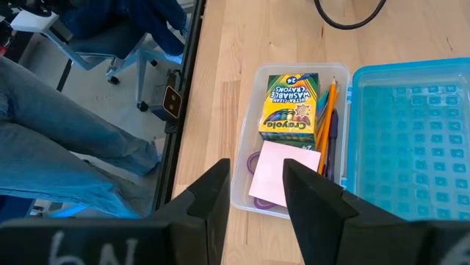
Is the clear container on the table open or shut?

The clear container is open, with its contents showing.

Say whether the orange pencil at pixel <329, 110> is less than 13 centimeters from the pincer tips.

No.

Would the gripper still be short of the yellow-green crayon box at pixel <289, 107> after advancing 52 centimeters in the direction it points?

No.

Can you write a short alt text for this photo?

A gripper hovers over an open plastic box of school supplies on a wooden table, next to a blue plastic piece.

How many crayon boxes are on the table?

Just one.

